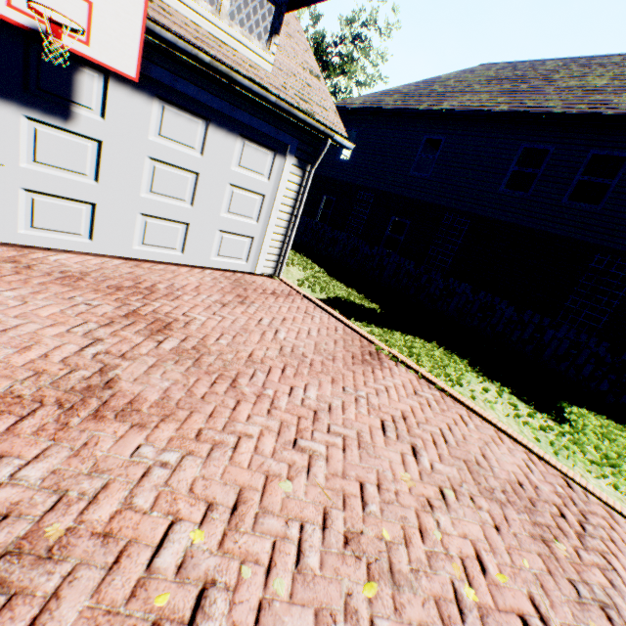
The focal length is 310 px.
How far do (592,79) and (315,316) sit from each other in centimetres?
1425

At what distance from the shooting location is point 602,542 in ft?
10.4

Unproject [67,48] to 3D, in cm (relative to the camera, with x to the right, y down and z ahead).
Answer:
(-292, -314, 372)

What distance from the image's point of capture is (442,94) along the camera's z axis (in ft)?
46.7

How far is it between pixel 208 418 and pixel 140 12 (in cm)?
505

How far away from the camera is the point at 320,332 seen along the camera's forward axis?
5.70 meters

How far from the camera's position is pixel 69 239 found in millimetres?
4984

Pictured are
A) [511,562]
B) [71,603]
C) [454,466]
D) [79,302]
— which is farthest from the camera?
[79,302]

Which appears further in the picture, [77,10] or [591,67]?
[591,67]

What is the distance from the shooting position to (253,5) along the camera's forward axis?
6.23 m

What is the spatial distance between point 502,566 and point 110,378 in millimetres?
3725

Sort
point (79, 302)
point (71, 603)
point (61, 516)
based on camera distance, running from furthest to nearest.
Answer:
1. point (79, 302)
2. point (61, 516)
3. point (71, 603)

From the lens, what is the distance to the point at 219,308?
5.16m

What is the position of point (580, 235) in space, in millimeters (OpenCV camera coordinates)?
(8320, -2418, 9734)

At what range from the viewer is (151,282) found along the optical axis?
17.0 ft

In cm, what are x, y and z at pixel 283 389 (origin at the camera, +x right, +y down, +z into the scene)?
(-35, 91, 369)

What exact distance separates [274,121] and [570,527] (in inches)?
292

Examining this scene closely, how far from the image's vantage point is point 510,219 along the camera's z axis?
36.5ft

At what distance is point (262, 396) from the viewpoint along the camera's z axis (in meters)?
3.45

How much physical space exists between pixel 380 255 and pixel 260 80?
7147mm

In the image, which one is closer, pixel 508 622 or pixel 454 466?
pixel 508 622

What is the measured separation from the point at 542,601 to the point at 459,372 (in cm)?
411

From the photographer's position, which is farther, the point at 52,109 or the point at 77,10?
the point at 52,109
